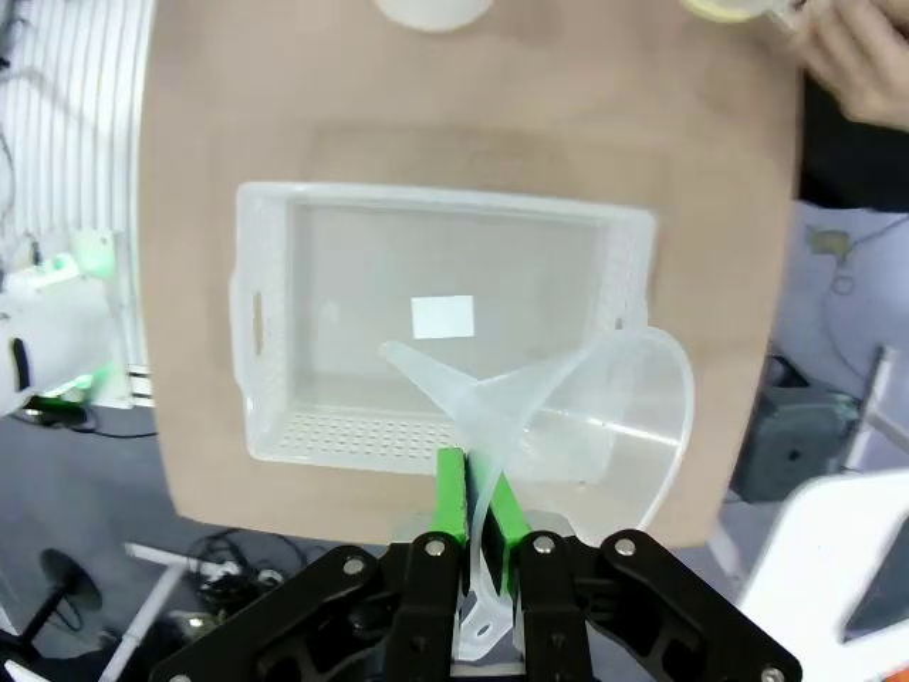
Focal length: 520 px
depth from camera for the white slip
1) 66.6 inches 2) 16.9 inches 3) 132.2 inches 4) 33.6 inches
2) 16.9 inches
How wide must the gripper open to fit around the white slip?
1) 2.5 inches 2) 1.4 inches
2) 1.4 inches
Guess the length of the white slip.
1) 2.0 inches 2) 4.1 inches
1) 2.0 inches
So how far is the funnel near (595, 411) from the white slip near (442, 314)?
1) 10.3 inches 2) 4.7 inches 3) 2.1 inches
1) 10.3 inches
